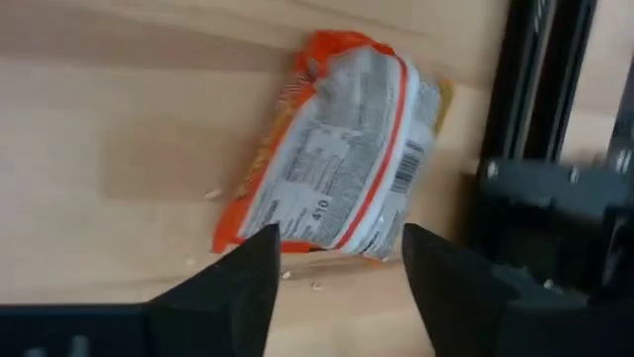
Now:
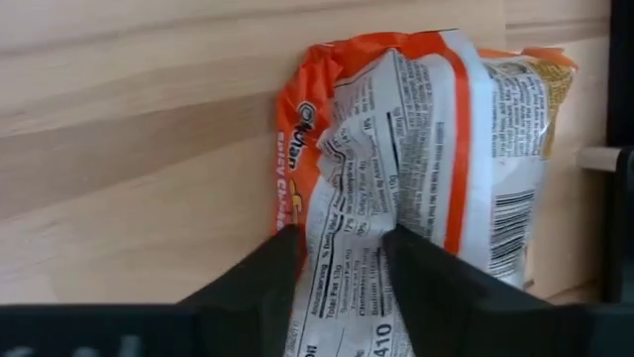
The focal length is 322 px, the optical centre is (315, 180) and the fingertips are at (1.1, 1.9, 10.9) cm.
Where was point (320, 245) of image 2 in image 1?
[300, 134]
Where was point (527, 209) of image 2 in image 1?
[418, 158]
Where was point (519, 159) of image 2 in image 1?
[423, 125]
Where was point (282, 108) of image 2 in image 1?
[298, 59]
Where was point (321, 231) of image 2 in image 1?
[304, 128]
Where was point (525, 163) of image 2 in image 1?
[425, 129]
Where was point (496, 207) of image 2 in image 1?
[406, 146]
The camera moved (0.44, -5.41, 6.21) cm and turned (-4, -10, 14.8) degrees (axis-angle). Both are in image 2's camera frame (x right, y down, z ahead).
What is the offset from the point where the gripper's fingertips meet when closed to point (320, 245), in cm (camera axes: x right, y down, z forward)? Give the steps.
In image 1: (300, 134)
Lens distortion: small
With the camera's turn undone = (300, 134) rotated by (4, 10, -14.8) degrees = (342, 109)
Disparity in y = 109 − 245 = -136 px
Pixels from centre = 109 − 180 = -71 px
Depth = (focal length × move down − pixels from centre × move ahead) / disparity = (322 × (-5.41) − (-71) × 6.21) / (-136) = (-1742.02 − (-440.91)) / (-136) = -1301.11 / (-136) = 9.6 cm
Right of the camera = (x − centre x) × depth / focal length = (320 − 315) × 9.6 / 322 = 0.1 cm
Down from the camera = (y − centre y) × depth / focal length = (245 − 180) × 9.6 / 322 = 1.9 cm
From the fingertips = (right, down, depth) − fingertips = (0.1, 1.9, 9.6) − (1.1, 1.9, 10.9) = (-1.0, 0.0, -1.3) cm
Between the fingers? yes
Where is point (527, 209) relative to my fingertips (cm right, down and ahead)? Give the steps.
In image 1: (418, 158)
Lens distortion: small
With the camera's turn undone = (418, 158) rotated by (4, 10, -14.8) degrees = (472, 97)
Disparity in y = 97 − 209 = -112 px
Pixels from centre = 97 − 180 = -83 px
Depth = (focal length × move down − pixels from centre × move ahead) / disparity = (322 × (-5.41) − (-83) × 6.21) / (-112) = (-1742.02 − (-515.43)) / (-112) = -1226.59 / (-112) = 11.0 cm
Right of the camera = (x − centre x) × depth / focal length = (527 − 315) × 11.0 / 322 = 7.2 cm
Down from the camera = (y − centre y) × depth / focal length = (209 − 180) × 11.0 / 322 = 1.0 cm
From the fingertips = (right, down, depth) − fingertips = (7.2, 1.0, 11.0) − (1.1, 1.9, 10.9) = (6.1, -0.9, 0.1) cm
Between the fingers? no
